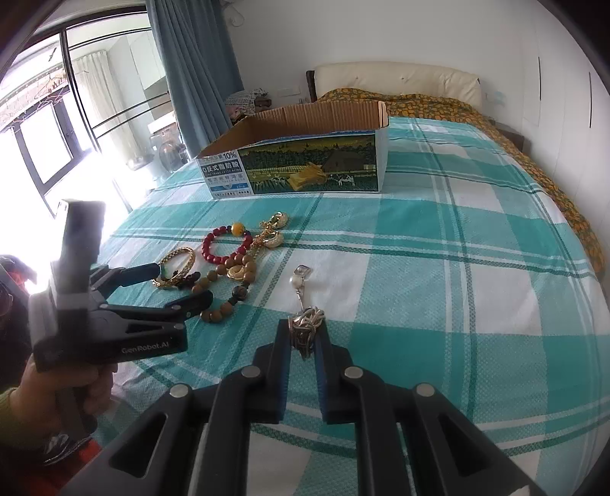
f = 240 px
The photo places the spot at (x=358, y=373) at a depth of 0.074 m.
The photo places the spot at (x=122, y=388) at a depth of 0.154 m.
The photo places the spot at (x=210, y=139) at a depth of 1.581 m.
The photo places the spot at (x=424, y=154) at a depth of 0.346 m.
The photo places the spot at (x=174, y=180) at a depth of 0.520 m.
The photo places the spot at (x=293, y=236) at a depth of 0.254 m.
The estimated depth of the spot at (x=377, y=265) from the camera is 0.203 m.
